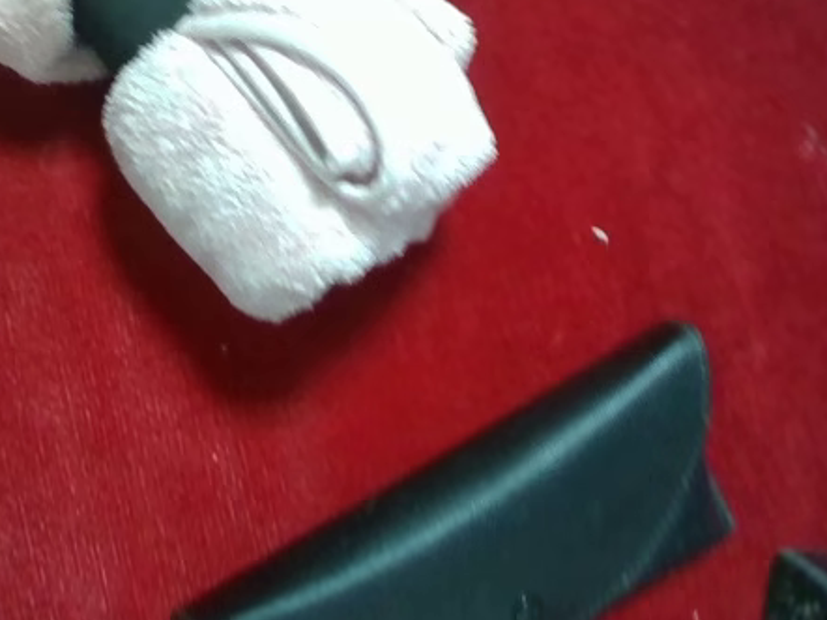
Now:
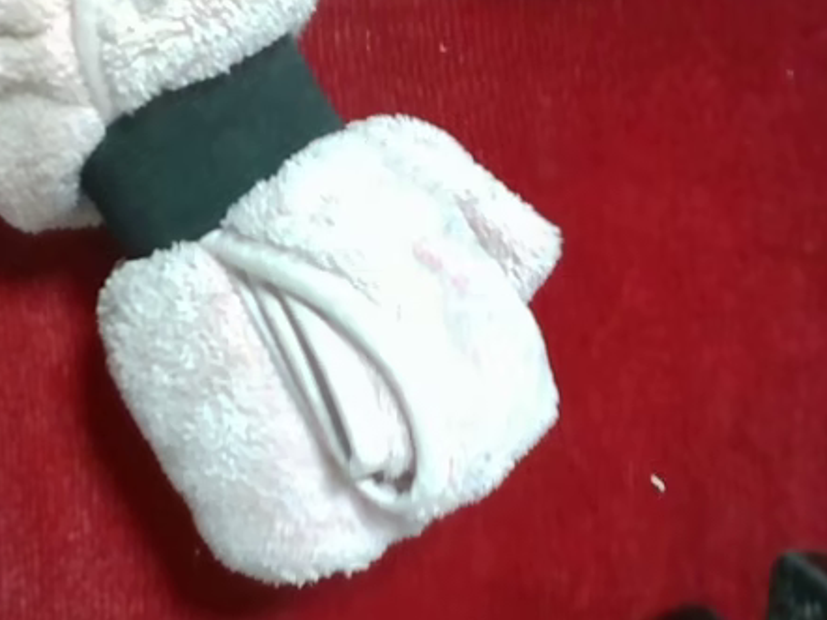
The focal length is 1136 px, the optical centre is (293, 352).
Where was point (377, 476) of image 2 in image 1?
[351, 178]
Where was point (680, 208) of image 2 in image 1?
[570, 7]
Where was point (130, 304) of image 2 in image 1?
[130, 97]
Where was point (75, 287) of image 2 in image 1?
[82, 141]
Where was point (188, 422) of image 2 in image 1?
[194, 177]
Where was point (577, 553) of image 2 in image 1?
[545, 303]
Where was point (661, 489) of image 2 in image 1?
[604, 239]
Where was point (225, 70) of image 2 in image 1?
out of view
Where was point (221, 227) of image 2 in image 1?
[189, 10]
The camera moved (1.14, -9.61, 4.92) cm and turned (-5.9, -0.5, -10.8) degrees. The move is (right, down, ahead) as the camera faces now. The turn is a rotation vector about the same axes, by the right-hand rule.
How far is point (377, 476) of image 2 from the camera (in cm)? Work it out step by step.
In image 1: (351, 178)
Lens distortion: small
Without the rotation = (351, 178) rotated by (5.9, 0.5, 10.8) degrees = (406, 72)
Shift in y = 72 - 476 = -404 px
Pixels from centre = 72 - 352 = -280 px
Depth = (focal length * move down - pixels from centre * move ahead) / shift = (1136 * (-9.61) - (-280) * 4.92) / (-404) = (-10916.96 - (-1377.6)) / (-404) = -9539.36 / (-404) = 23.6 cm
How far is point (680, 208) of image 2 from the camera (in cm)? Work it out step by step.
In image 1: (570, 7)
Lens distortion: small
Without the rotation = (570, 7) rotated by (5.9, 0.5, 10.8) degrees = (664, -63)
Shift in y = -63 - 208 = -271 px
Pixels from centre = -63 - 352 = -415 px
Depth = (focal length * move down - pixels from centre * move ahead) / shift = (1136 * (-9.61) - (-415) * 4.92) / (-271) = (-10916.96 - (-2041.8)) / (-271) = -8875.16 / (-271) = 32.7 cm
